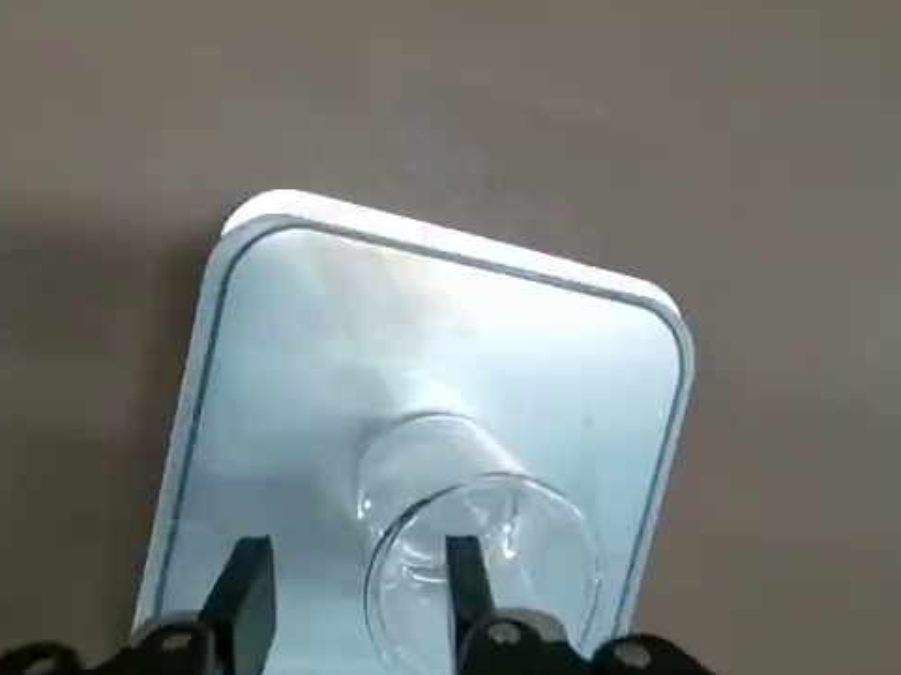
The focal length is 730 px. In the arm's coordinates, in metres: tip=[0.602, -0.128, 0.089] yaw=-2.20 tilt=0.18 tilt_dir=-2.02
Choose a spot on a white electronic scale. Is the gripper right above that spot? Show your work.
White electronic scale: pixel (439, 349)
Spot straight below the gripper: (344, 499)
Error right in the image ≈ 0.026 m
Error up in the image ≈ 0.040 m
Image right, in the arm's axes = (cos(yaw), sin(yaw)) = (cos(-2.20), sin(-2.20)) = (-0.589, -0.808)
Image up, in the arm's axes = (-sin(yaw), cos(yaw)) = (0.808, -0.589)
Move = error right × image right + error up × image up = 0.026 × (-0.589, -0.808) + 0.040 × (0.808, -0.589) = (0.017, -0.045) m
New position = tip + move = (0.602, -0.128) + (0.017, -0.045) = (0.619, -0.173) m
Distance to move = √(0.017² + (-0.045)²) = 0.048 m
Lined up (within 0.02 m)? 0.048 ≥ 0.02, so no
